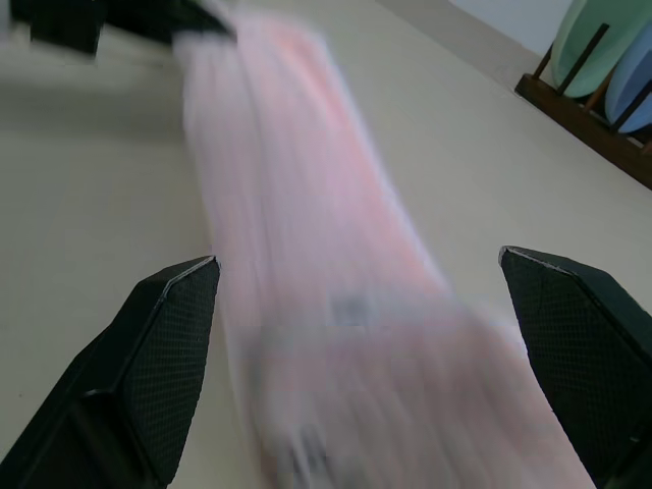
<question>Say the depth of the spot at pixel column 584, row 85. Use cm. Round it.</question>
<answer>It's 41 centimetres away.</answer>
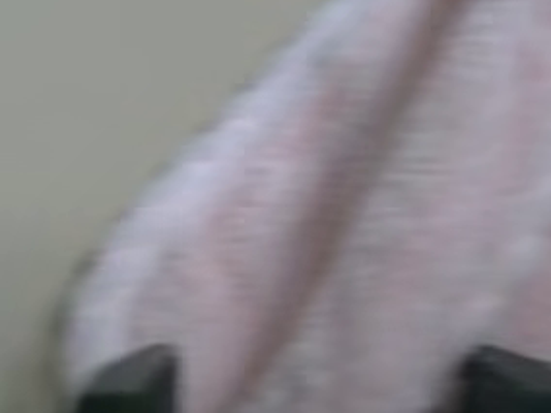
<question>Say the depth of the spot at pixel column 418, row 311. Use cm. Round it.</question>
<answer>It's 9 centimetres away.</answer>
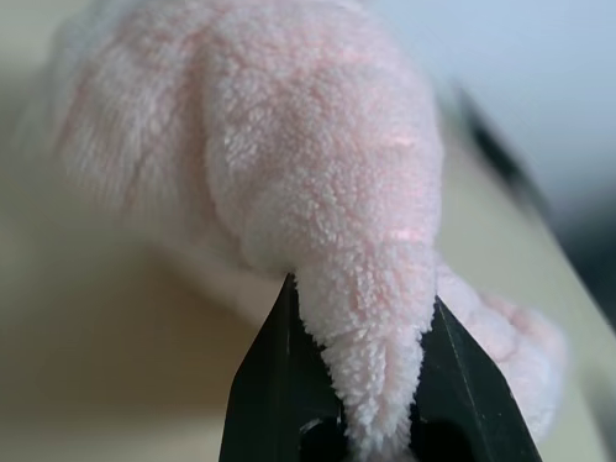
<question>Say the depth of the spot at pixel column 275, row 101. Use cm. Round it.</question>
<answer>It's 8 centimetres away.</answer>
